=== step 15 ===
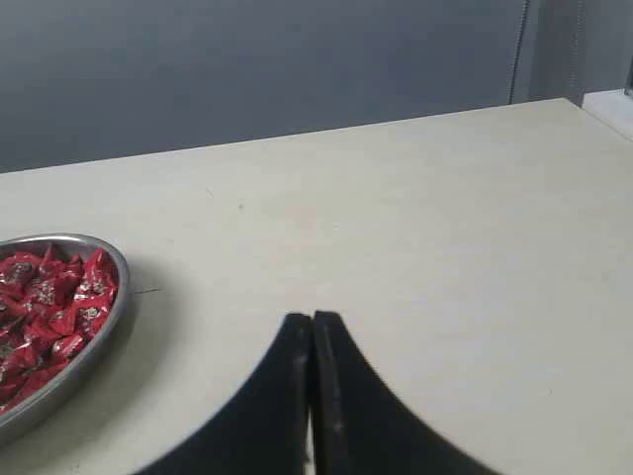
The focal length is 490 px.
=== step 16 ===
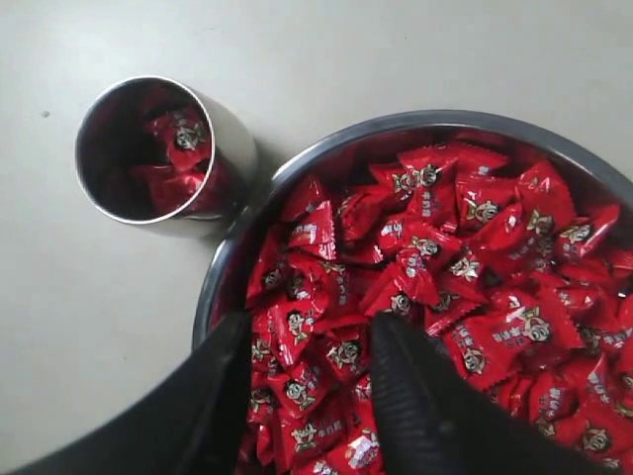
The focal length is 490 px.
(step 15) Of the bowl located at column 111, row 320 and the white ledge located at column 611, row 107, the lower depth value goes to the bowl.
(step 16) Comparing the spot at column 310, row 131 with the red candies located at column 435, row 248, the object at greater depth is the spot at column 310, row 131.
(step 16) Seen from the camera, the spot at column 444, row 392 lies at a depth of 81 millimetres.
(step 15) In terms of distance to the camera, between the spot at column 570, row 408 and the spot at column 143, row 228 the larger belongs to the spot at column 143, row 228.
